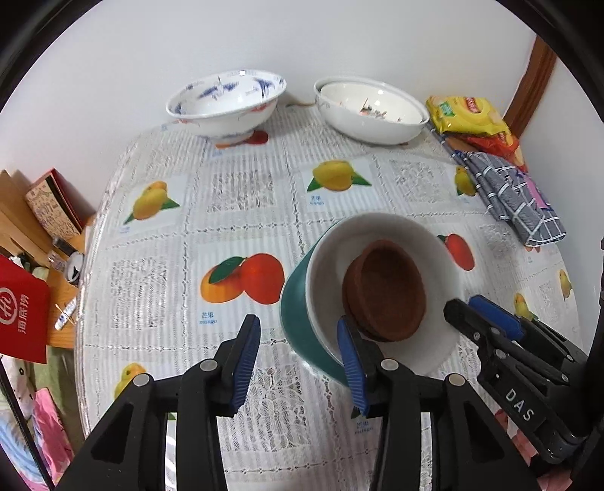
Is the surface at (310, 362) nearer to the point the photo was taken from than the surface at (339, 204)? yes
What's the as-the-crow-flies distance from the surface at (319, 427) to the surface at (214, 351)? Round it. 4 in
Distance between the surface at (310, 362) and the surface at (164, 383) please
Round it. 4 in
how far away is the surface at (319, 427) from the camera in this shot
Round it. 6 in
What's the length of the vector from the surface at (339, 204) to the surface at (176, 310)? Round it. 8 in
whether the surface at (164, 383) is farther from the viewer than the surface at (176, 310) no
